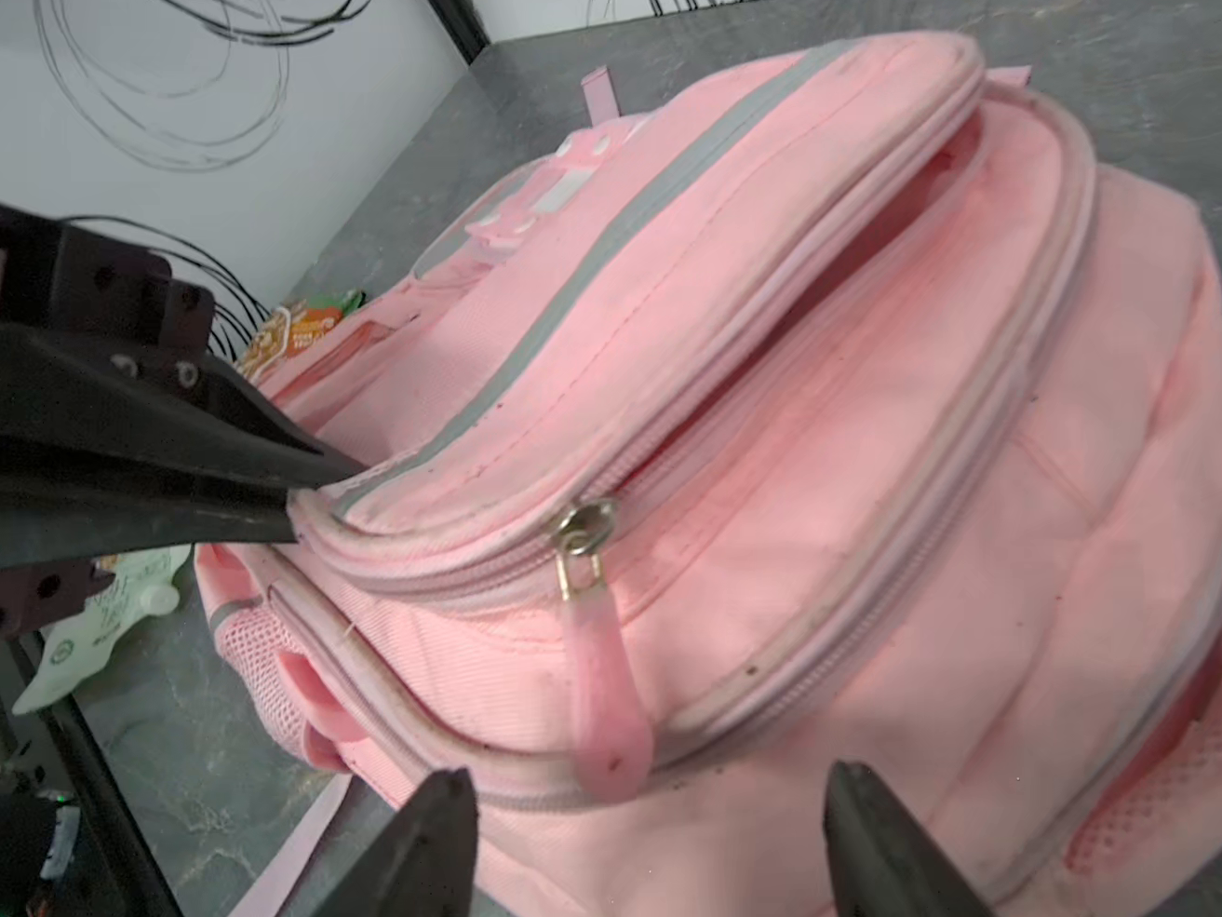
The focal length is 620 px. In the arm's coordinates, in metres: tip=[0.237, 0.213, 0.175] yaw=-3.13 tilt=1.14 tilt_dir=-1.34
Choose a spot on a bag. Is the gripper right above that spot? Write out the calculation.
Bag: at (830, 463)
Where the gripper would land: (709, 816)
Error right in the picture ~ 0.036 m
Error up in the picture ~ 0.058 m
Picture right, in the arm's axes = (cos(yaw), sin(yaw)) = (cos(-3.13), sin(-3.13)) = (-1.000, -0.012)
Picture up, in the arm's axes = (-sin(yaw), cos(yaw)) = (0.012, -1.000)
Move = error right * picture right + error up * picture up = 0.036 * (-1.000, -0.012) + 0.058 * (0.012, -1.000) = (-0.035, -0.058) m
New position = tip + move = (0.237, 0.213) + (-0.035, -0.058) = (0.202, 0.155) m
Distance to move = sqrt((-0.035)**2 + (-0.058)**2) = 0.068 m
Lined up (within 0.02 m)? 0.068 >= 0.02, so no
